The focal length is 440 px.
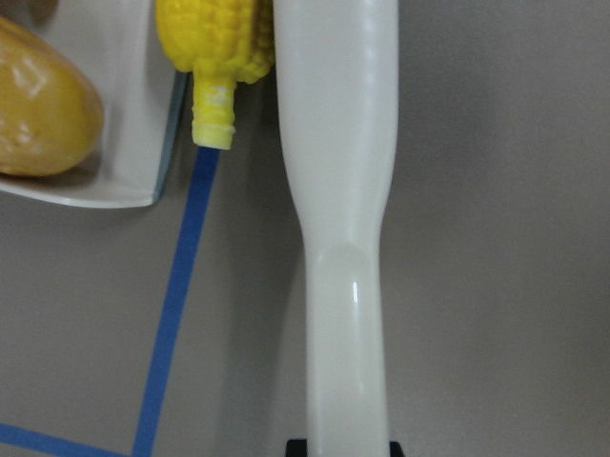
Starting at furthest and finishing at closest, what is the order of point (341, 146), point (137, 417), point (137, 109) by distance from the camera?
point (137, 417) > point (137, 109) > point (341, 146)

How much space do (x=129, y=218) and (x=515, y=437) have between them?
218 millimetres

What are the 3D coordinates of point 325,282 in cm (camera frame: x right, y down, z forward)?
(0.6, 1.6, 12.8)

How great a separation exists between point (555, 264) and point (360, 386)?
136 mm

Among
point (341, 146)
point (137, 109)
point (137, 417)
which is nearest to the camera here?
point (341, 146)

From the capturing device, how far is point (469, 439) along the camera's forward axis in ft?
0.717

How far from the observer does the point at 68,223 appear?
0.213 meters

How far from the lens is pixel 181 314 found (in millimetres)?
216

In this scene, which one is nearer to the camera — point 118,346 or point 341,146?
point 341,146

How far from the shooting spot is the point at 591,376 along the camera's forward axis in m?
0.214

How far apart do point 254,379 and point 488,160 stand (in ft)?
0.506

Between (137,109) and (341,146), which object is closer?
(341,146)

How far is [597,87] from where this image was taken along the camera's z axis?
0.656 ft

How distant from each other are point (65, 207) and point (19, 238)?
2.8 centimetres

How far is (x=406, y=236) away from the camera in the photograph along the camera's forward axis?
20.9cm

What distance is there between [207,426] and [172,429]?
1.8 centimetres

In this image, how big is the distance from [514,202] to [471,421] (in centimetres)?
11.0

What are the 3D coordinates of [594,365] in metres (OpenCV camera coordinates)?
(0.140, 0.067, 0.213)

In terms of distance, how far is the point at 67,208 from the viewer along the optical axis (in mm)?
212

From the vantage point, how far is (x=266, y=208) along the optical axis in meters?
0.210

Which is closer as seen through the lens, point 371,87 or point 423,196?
point 371,87

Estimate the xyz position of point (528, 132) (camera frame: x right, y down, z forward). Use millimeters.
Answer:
(102, -43, 203)

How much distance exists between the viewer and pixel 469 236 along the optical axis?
0.209 m
